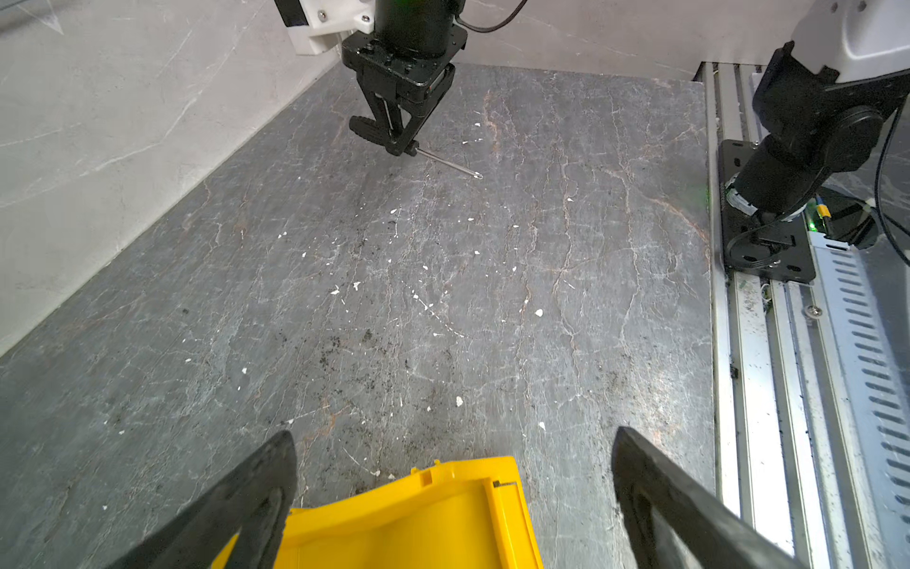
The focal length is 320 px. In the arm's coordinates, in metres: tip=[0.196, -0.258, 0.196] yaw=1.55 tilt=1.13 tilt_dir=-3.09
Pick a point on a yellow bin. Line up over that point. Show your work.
Yellow bin: at (450, 516)
Going straight down, the gripper lands at: (487, 506)
Offset right in the picture ≈ -0.029 m
Offset up in the picture ≈ -0.005 m
Picture right, in the arm's axes = (cos(yaw), sin(yaw)) = (cos(1.55), sin(1.55)) = (0.021, 1.000)
Picture up, in the arm's axes = (-sin(yaw), cos(yaw)) = (-1.000, 0.021)
Move = offset right × picture right + offset up × picture up = -0.029 × (0.021, 1.000) + (-0.005) × (-1.000, 0.021) = (0.004, -0.029) m
Goal = tip + move = (0.196, -0.258) + (0.004, -0.029) = (0.200, -0.287) m
Length of the move = √(0.004² + (-0.029)²) = 0.029 m
Lined up to begin with (within 0.02 m)? 0.029 ≥ 0.02, so no
